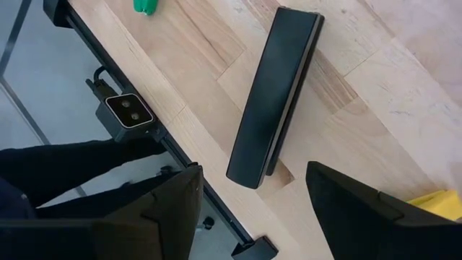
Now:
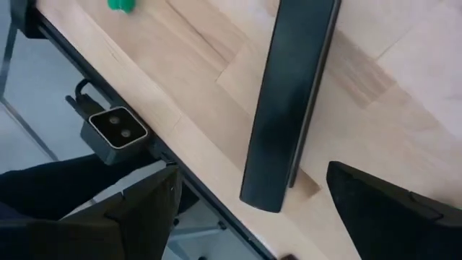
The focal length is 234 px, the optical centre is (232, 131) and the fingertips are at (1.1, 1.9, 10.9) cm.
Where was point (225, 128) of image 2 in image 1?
[219, 120]
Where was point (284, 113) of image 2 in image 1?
[267, 109]
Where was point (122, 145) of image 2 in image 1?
[131, 126]
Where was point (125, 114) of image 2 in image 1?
[135, 100]
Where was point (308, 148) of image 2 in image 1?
[286, 143]
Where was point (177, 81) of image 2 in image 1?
[183, 76]
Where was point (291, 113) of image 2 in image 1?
[274, 112]
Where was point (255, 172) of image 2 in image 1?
[239, 158]
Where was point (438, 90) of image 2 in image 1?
[389, 105]
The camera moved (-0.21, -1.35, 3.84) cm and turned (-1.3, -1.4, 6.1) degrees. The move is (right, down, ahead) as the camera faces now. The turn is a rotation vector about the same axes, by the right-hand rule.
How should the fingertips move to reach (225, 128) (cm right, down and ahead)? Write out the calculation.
In image 1: (219, 120)
Lens distortion: small
With the camera's turn undone = (219, 120) rotated by (1.3, 1.4, -6.1) degrees = (223, 116)
Disparity in y = 116 - 128 = -12 px
Pixels from centre = 116 - 131 = -15 px
Depth = (focal length · move down - pixels from centre · move ahead) / disparity = (234 · (-1.35) - (-15) · 3.84) / (-12) = (-315.9 - (-57.6)) / (-12) = -258.3 / (-12) = 21.5 cm
Right of the camera = (x - centre x) · depth / focal length = (225 - 232) · 21.5 / 234 = -0.6 cm
Down from the camera = (y - centre y) · depth / focal length = (128 - 131) · 21.5 / 234 = -0.3 cm
Offset = (right, down, depth) - fingertips = (-0.6, -0.3, 21.5) - (1.1, 1.9, 10.9) = (-1.7, -2.2, 10.6) cm
If I closed now, would that point be between the fingertips? no
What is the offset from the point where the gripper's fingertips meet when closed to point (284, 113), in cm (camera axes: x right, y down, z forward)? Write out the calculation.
In image 1: (267, 109)
Lens distortion: small
With the camera's turn undone = (267, 109) rotated by (1.3, 1.4, -6.1) degrees = (270, 100)
Disparity in x = 270 - 284 = -14 px
Pixels from centre = 270 - 232 = 38 px
Depth = (focal length · move right - pixels from centre · move ahead) / disparity = (234 · (-0.21) - 38 · 3.84) / (-14) = (-49.14 - 145.92) / (-14) = -195.06 / (-14) = 13.9 cm
Right of the camera = (x - centre x) · depth / focal length = (284 - 232) · 13.9 / 234 = 3.1 cm
Down from the camera = (y - centre y) · depth / focal length = (113 - 131) · 13.9 / 234 = -1.1 cm
Offset = (right, down, depth) - fingertips = (3.1, -1.1, 13.9) - (1.1, 1.9, 10.9) = (2.0, -3.0, 3.0) cm
If I closed now, would that point be between the fingertips? no
